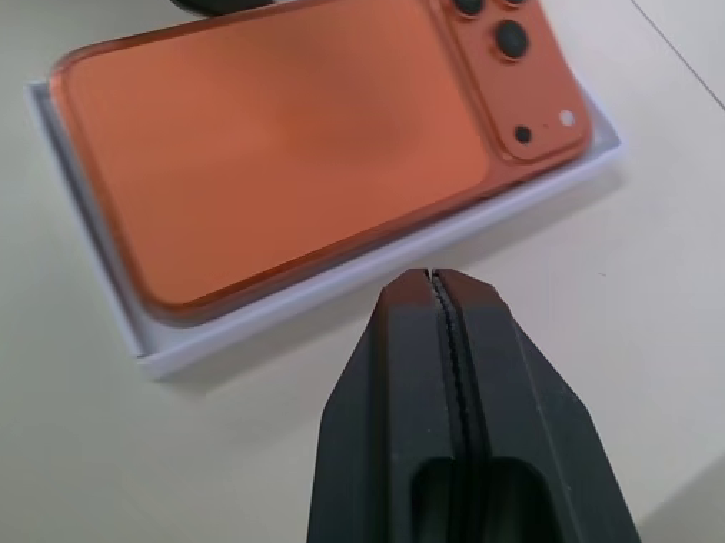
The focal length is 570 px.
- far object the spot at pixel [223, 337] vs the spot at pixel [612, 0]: the spot at pixel [612, 0]
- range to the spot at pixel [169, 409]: 0.153 metres
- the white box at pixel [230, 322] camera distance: 0.154 metres
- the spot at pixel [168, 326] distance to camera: 0.149 metres
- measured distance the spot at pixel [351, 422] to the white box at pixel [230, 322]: 0.094 metres
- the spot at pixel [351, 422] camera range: 0.066 metres
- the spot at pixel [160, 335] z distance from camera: 0.149 metres
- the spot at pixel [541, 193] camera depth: 0.191 metres
